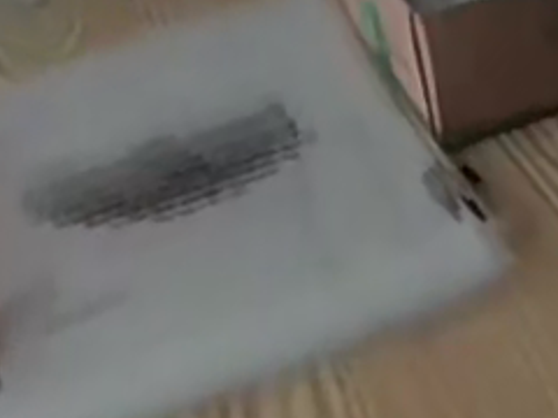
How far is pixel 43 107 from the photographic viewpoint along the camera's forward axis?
683 mm

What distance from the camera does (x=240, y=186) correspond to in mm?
623

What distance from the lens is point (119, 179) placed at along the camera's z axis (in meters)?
0.637

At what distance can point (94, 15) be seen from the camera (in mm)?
775

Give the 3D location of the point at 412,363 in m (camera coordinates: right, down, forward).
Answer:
(0.050, 0.058, 0.534)

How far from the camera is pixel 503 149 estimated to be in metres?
0.615

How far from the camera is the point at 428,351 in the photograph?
536 millimetres

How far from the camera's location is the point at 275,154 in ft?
2.068

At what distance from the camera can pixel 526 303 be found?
1.775 feet

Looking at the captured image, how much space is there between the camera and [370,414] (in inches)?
20.44
